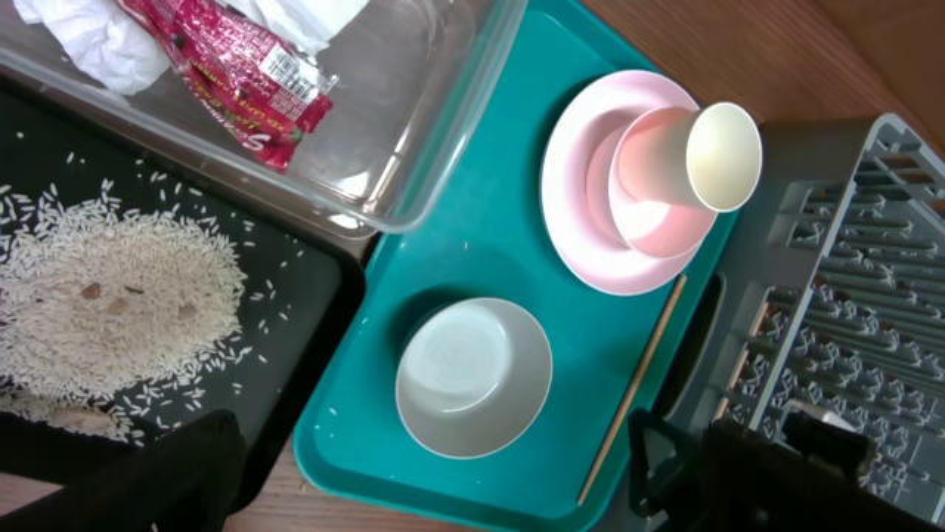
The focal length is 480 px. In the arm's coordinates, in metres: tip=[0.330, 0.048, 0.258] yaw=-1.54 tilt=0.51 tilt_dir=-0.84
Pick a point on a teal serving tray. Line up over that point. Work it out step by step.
Teal serving tray: pixel (480, 251)
Going straight down, the gripper lands at: (325, 268)
Gap right in the picture ≈ 0.118 m
Gap up in the picture ≈ 0.008 m
Picture right, in the arm's axes = (cos(yaw), sin(yaw)) = (cos(-1.54), sin(-1.54)) = (0.031, -1.000)
Picture up, in the arm's axes = (-sin(yaw), cos(yaw)) = (1.000, 0.031)
Move = gap right · picture right + gap up · picture up = 0.118 · (0.031, -1.000) + 0.008 · (1.000, 0.031) = (0.012, -0.118) m
Goal = tip + move = (0.330, 0.048) + (0.012, -0.118) = (0.342, -0.070) m
Length of the move = √(0.012² + (-0.118)²) = 0.119 m
Lined up to begin with (within 0.02 m)? 0.119 ≥ 0.02, so no
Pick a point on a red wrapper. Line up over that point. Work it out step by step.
Red wrapper: pixel (260, 87)
Going straight down, the gripper lands at: (325, 268)
Gap right in the picture ≈ -0.036 m
Gap up in the picture ≈ 0.108 m
Picture right, in the arm's axes = (cos(yaw), sin(yaw)) = (cos(-1.54), sin(-1.54)) = (0.031, -1.000)
Picture up, in the arm's axes = (-sin(yaw), cos(yaw)) = (1.000, 0.031)
Move = gap right · picture right + gap up · picture up = -0.036 · (0.031, -1.000) + 0.108 · (1.000, 0.031) = (0.107, 0.039) m
Goal = tip + move = (0.330, 0.048) + (0.107, 0.039) = (0.437, 0.087) m
Length of the move = √(0.107² + 0.039²) = 0.114 m
Lined up to begin with (within 0.02 m)? 0.114 ≥ 0.02, so no
